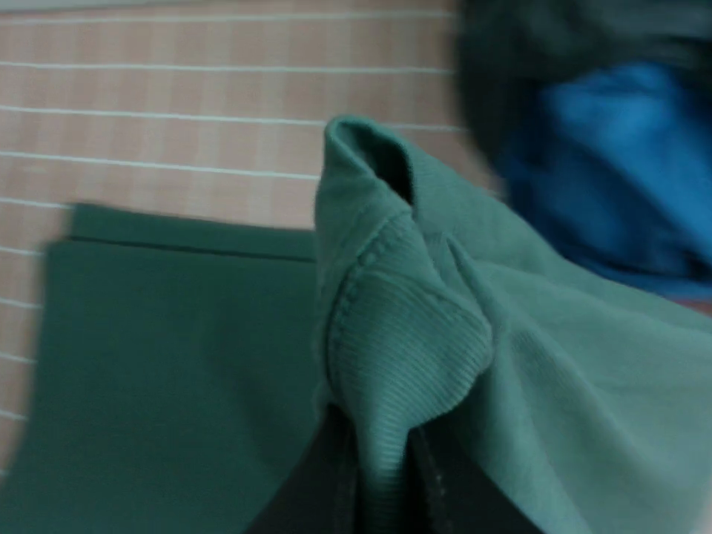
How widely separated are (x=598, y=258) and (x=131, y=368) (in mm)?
300

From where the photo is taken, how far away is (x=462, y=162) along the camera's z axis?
16.42 inches

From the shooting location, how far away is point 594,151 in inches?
11.52

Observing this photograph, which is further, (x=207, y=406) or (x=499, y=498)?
(x=207, y=406)

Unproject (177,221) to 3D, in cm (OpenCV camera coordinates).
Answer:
(-12.6, -3.2, 47.9)

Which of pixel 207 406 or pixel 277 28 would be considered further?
pixel 277 28

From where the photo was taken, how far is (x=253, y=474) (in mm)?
393

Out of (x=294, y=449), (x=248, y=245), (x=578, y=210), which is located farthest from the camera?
(x=248, y=245)

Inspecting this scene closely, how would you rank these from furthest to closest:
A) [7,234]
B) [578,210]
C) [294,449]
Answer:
1. [7,234]
2. [294,449]
3. [578,210]

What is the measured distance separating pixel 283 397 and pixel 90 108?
0.309m

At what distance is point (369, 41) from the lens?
47.3 centimetres

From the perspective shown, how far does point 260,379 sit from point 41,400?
0.575 feet

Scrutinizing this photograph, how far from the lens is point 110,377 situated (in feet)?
1.484

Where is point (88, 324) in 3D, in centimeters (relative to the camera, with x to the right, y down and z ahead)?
(-18.8, 4.1, 47.6)

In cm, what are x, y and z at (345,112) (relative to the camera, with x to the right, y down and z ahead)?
(-0.7, -10.6, 46.3)

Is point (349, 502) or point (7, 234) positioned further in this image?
point (7, 234)

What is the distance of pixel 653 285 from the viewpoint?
321 mm

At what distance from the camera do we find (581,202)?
32.0 cm

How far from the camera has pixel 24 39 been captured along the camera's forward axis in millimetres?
609

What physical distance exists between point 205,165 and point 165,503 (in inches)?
9.21

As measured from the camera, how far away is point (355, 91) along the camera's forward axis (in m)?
0.464

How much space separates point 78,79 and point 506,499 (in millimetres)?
577

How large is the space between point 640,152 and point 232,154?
0.964 feet
